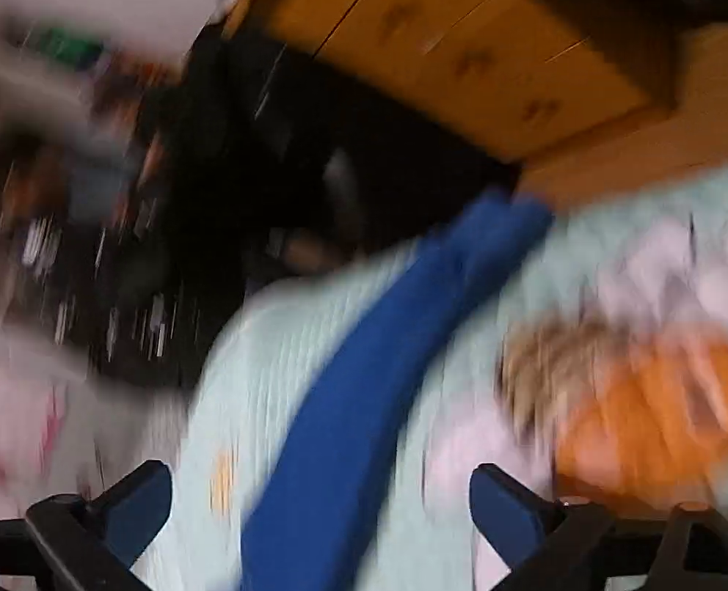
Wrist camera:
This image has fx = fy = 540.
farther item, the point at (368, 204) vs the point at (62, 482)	The point at (62, 482)
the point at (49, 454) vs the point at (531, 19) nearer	The point at (531, 19)
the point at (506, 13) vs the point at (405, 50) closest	The point at (506, 13)
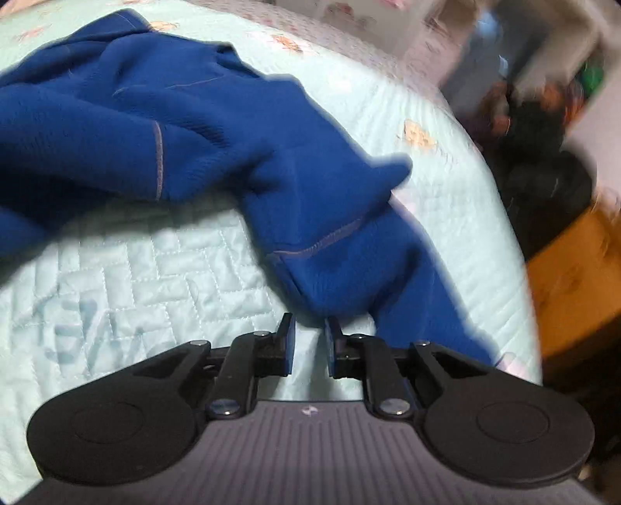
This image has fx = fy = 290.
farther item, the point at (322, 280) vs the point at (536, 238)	The point at (536, 238)
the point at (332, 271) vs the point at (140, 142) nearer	The point at (140, 142)
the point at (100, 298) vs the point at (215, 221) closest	The point at (100, 298)
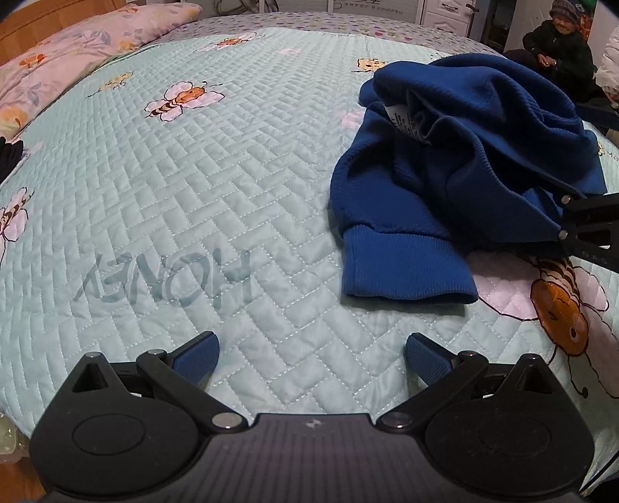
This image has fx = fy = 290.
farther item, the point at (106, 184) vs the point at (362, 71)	The point at (362, 71)
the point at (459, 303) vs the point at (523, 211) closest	The point at (523, 211)
